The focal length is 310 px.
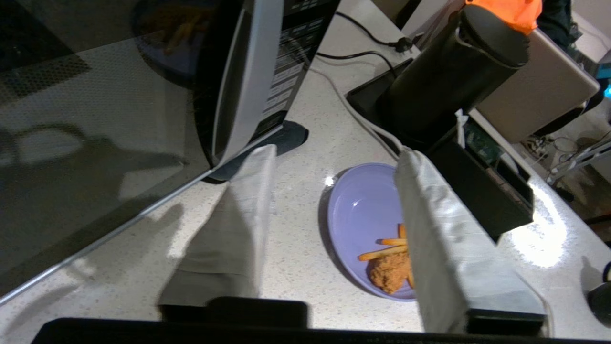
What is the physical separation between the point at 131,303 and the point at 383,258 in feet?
0.947

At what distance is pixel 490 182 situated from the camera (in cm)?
44.1

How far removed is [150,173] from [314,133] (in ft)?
0.831

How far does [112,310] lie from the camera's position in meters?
0.297

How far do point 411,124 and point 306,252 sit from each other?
0.891ft

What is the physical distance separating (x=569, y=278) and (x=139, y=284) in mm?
674

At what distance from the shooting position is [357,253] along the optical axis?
39.3 centimetres

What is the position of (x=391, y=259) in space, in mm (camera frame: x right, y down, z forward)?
(108, 112, 394)

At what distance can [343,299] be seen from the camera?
0.361 m

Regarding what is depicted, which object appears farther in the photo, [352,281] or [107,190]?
[352,281]

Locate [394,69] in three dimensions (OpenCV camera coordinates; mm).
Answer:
(173, -202, 606)

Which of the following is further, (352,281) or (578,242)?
(578,242)

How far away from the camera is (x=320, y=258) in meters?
0.378

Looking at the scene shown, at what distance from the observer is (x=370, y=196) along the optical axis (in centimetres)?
44.0

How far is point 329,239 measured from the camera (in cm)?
39.5

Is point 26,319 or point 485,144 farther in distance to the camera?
point 485,144

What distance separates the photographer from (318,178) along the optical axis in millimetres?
431
